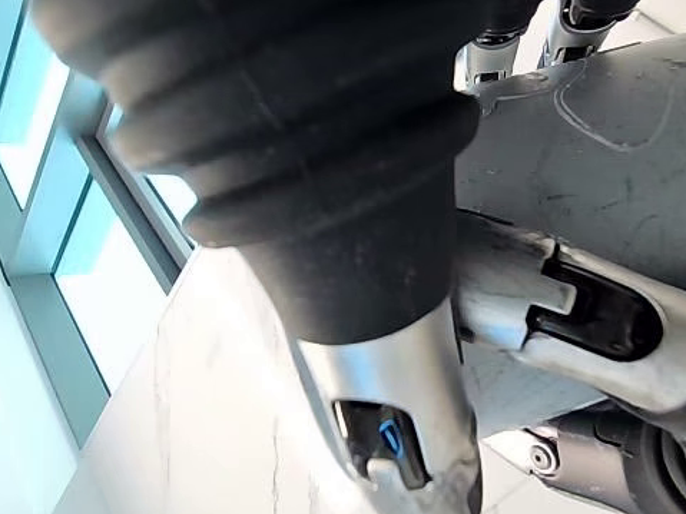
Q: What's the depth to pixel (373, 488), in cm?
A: About 8.2 centimeters.
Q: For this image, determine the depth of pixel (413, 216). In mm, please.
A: About 61 millimeters.
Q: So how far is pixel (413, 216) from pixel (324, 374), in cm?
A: About 3.3 centimeters.
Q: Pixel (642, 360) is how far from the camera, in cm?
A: About 7.5 centimeters.
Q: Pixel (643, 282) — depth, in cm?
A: About 7.9 centimeters.
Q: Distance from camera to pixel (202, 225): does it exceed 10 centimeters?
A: No.
